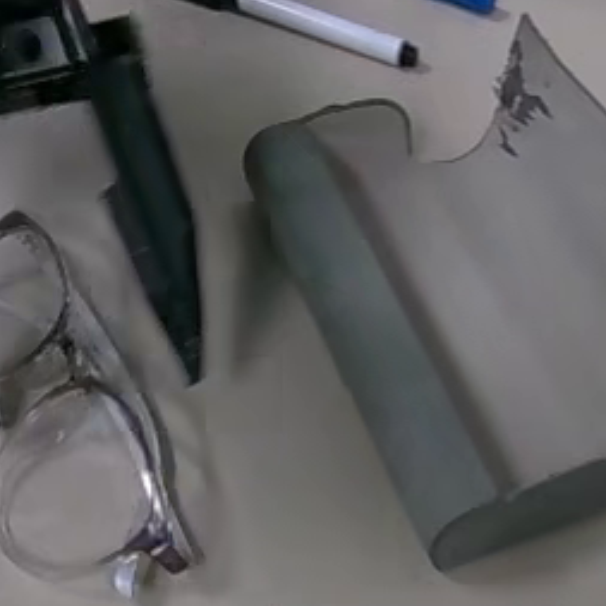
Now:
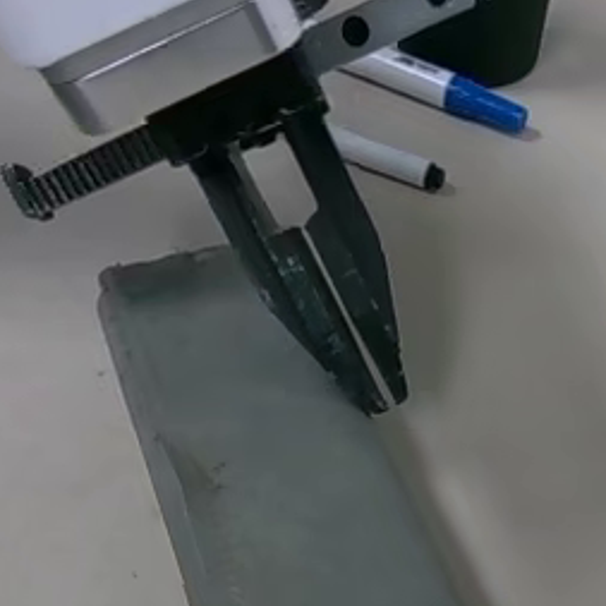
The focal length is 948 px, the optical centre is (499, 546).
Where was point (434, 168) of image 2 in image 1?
[407, 47]
